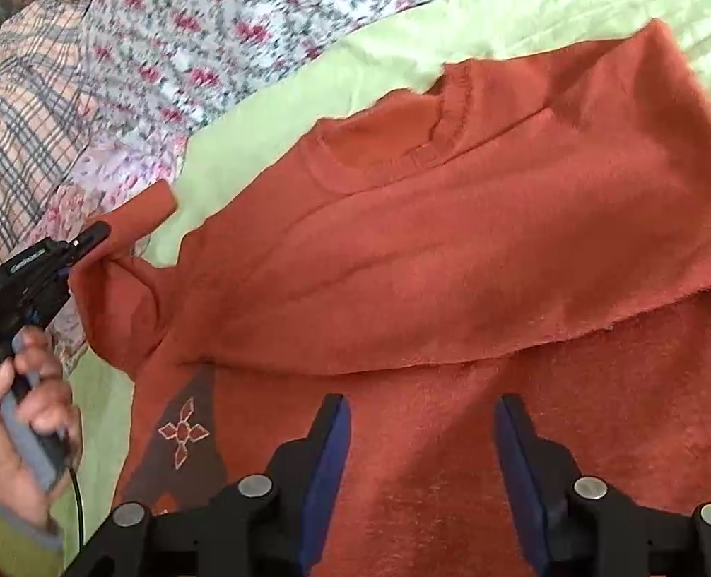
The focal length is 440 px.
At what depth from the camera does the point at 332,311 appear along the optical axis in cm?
27.3

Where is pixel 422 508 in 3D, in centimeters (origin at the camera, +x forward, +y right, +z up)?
(15.8, 2.5, -8.8)

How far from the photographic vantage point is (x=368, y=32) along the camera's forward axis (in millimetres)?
436

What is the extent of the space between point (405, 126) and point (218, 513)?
318mm

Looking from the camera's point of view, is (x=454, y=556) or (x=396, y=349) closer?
(x=454, y=556)

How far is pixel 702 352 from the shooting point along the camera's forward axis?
114 mm

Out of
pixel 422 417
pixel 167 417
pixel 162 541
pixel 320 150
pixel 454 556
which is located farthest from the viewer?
pixel 320 150

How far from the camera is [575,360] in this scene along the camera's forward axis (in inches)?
5.95

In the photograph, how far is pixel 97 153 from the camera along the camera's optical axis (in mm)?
669

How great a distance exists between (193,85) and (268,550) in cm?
68.4

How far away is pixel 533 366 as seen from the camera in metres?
0.164

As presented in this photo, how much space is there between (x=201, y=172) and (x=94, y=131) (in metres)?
0.328

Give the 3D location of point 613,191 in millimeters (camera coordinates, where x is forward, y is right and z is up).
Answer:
(180, 122, 48)

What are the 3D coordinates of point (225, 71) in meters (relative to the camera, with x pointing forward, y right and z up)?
(0.554, -0.195, 0.307)

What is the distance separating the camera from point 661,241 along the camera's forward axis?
0.142 meters

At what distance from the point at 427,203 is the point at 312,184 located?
0.454 ft

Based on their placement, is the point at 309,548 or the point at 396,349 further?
the point at 396,349

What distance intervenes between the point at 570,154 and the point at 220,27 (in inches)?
19.45

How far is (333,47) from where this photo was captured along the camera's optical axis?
0.486 metres

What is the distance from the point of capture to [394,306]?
0.242 metres

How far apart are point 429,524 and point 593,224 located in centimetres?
15.1

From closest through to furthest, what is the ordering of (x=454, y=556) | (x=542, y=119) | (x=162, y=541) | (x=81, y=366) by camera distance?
(x=162, y=541), (x=454, y=556), (x=542, y=119), (x=81, y=366)
